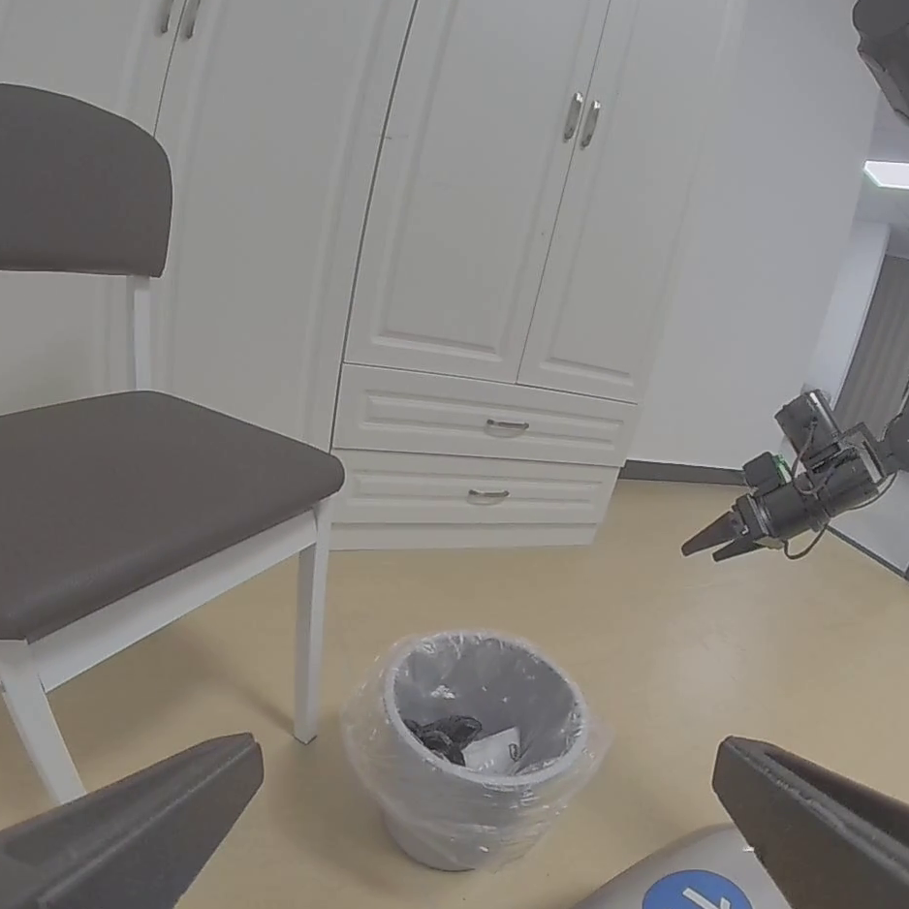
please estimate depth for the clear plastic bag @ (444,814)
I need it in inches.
Roughly 16.8 inches.
